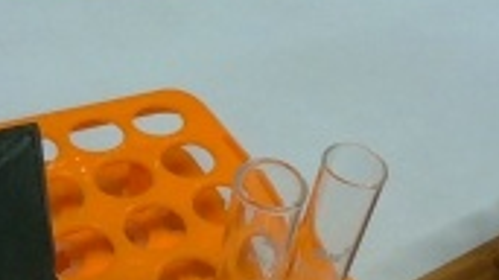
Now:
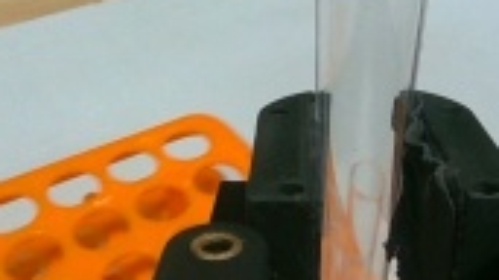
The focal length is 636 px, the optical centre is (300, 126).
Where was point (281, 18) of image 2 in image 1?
[272, 10]
